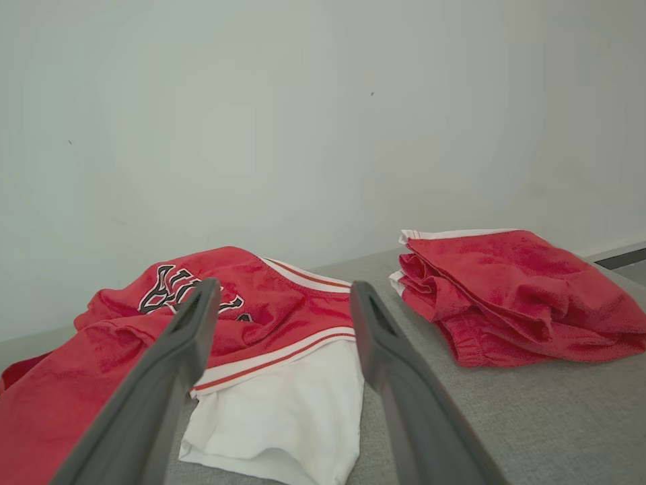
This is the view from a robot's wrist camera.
**Give the depth of pixel (290,362) relative to the camera. Answer in a sentence.**
The photo places pixel (290,362) at a depth of 0.276 m.

**What's the depth of pixel (463,23) in this frame? Answer in a sentence.**
Looking through the camera, pixel (463,23) is about 0.635 m away.

**Pixel (31,84) vs pixel (476,270): how much deeper into the scene is the first? Answer in a sentence.**
Pixel (31,84) is farther from the camera than pixel (476,270) by 0.259 m.

**Please verify whether the lens is less than 0.11 m from pixel (194,467).**
nope

**Which one is more distant from the lens: pixel (284,139) or pixel (368,404)? Answer in a sentence.**
Out of pixel (284,139) and pixel (368,404), the one further from the camera is pixel (284,139).

**Measure how far pixel (463,23) and pixel (31,84) are from each other. Answer in a sentence.**
Pixel (463,23) and pixel (31,84) are 0.767 m apart.

